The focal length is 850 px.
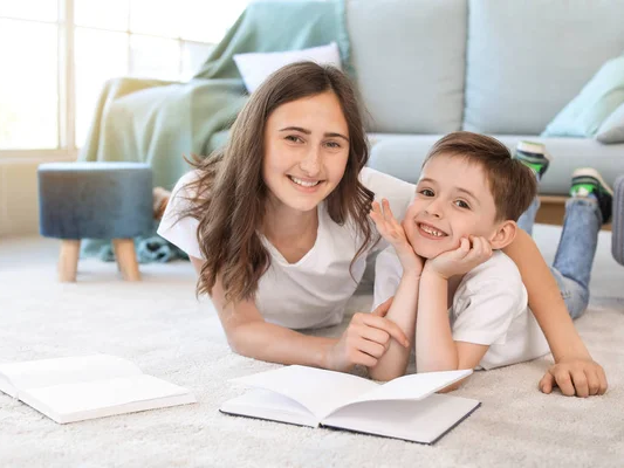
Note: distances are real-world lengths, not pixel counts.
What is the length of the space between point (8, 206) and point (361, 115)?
2.31 metres

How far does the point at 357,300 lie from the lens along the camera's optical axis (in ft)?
7.45

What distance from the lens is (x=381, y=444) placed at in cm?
111

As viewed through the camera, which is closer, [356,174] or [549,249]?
[356,174]

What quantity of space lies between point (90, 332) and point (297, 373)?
680 mm

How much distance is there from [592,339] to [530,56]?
1698 millimetres

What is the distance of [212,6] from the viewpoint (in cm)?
439

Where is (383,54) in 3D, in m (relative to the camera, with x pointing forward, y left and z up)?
(3.44, -0.29, 0.73)

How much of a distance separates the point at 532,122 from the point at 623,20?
48 centimetres

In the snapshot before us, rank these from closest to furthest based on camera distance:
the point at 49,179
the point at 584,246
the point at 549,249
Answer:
the point at 584,246 < the point at 49,179 < the point at 549,249

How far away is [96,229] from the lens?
2.50 metres

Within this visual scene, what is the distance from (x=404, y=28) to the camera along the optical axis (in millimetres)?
3454

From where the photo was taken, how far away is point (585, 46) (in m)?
3.15

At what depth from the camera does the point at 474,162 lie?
145 centimetres

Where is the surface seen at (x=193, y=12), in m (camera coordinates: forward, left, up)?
(4.32, 0.60, 1.13)

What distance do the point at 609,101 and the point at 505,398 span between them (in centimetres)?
177

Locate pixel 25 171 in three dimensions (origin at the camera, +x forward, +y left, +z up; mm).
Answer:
(3557, 1204, 263)

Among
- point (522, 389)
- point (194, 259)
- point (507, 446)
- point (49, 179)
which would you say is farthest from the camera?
point (49, 179)

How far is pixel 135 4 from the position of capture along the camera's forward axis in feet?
13.3

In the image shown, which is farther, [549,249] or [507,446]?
[549,249]

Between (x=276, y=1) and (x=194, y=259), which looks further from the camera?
(x=276, y=1)

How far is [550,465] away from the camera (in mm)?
1063

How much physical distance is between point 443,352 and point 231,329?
0.45m
